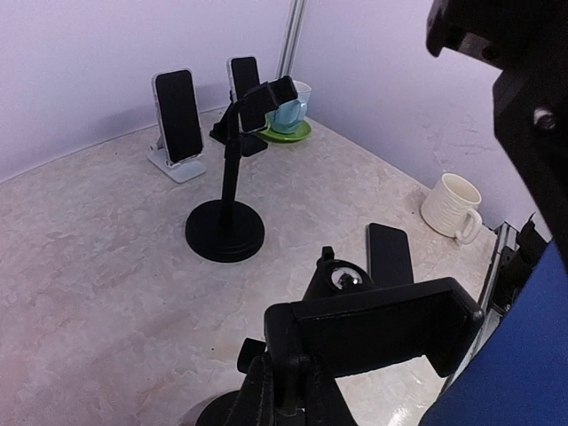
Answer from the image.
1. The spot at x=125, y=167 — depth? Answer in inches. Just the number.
20.0
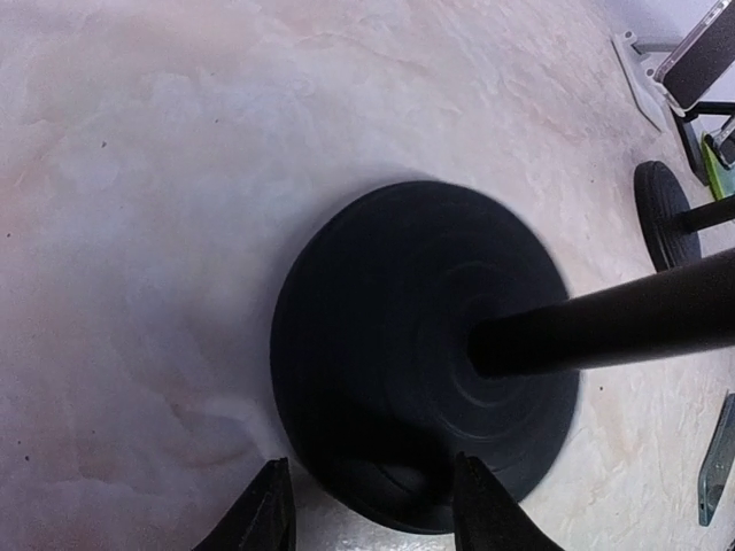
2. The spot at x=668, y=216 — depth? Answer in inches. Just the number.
9.7
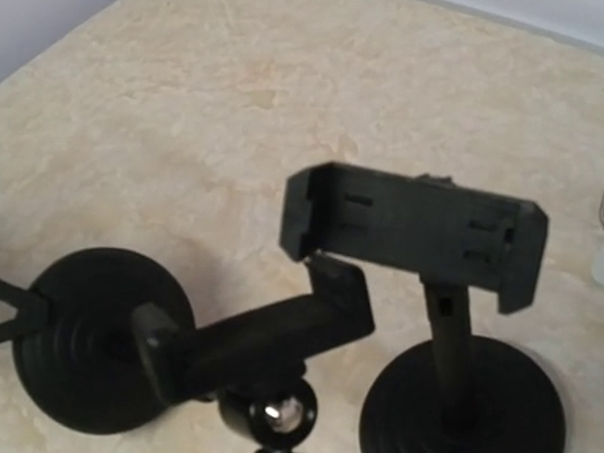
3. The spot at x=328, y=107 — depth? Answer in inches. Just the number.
22.9
